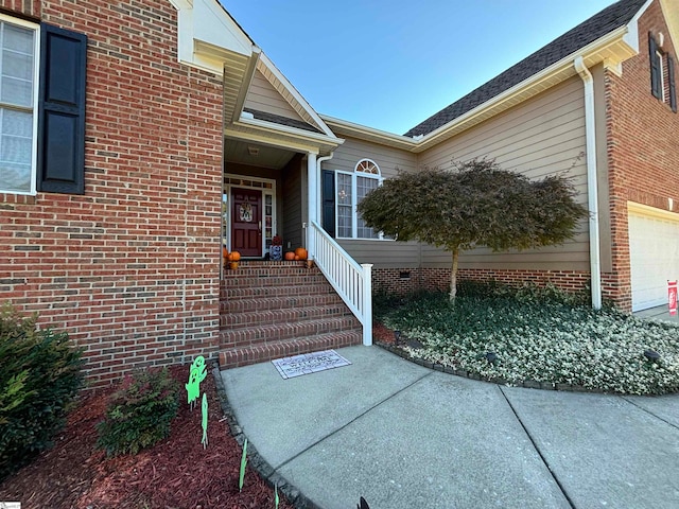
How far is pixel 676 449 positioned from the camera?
210 centimetres

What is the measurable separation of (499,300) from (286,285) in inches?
167

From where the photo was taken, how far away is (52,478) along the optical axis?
1793mm

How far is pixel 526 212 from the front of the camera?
456 cm

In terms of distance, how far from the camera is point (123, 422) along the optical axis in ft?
6.57

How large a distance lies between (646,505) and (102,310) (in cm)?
452

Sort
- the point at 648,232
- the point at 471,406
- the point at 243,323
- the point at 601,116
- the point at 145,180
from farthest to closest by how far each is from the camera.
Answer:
the point at 648,232 → the point at 601,116 → the point at 243,323 → the point at 145,180 → the point at 471,406

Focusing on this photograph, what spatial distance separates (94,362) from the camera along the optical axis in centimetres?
296

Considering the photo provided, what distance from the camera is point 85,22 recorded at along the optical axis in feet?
10.1

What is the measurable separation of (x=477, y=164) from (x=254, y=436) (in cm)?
508

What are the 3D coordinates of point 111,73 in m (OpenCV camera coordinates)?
(-2.48, -1.97, 3.16)

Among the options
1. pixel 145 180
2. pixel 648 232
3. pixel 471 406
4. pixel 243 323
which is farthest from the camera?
pixel 648 232

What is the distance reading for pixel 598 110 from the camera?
205 inches

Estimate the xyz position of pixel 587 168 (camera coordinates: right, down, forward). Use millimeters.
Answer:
(4570, -1595, 5363)

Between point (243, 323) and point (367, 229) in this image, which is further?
point (367, 229)

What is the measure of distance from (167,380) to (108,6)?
3.98 meters

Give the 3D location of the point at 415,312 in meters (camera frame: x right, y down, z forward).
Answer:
(1.42, 1.09, 5.46)

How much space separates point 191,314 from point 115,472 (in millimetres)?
1785

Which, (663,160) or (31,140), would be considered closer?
(31,140)

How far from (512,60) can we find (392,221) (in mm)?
7098

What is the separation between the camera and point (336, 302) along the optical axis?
519 centimetres

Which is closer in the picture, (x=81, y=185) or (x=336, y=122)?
(x=81, y=185)

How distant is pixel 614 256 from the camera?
5.03 metres
